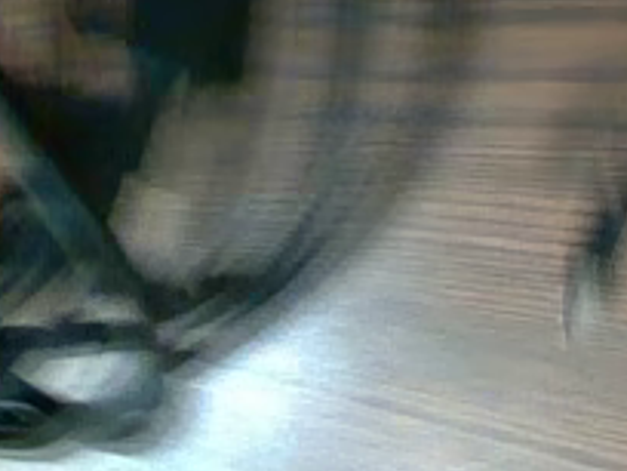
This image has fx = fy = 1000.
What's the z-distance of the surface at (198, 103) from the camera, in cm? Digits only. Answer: 25.6
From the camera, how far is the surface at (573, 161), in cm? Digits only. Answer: 18.9
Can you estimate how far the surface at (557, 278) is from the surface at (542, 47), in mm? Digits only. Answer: 44
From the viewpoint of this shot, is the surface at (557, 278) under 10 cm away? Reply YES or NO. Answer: NO.
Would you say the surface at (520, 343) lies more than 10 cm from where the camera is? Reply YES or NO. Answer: YES.
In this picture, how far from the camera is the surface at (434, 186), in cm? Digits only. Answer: 21.2
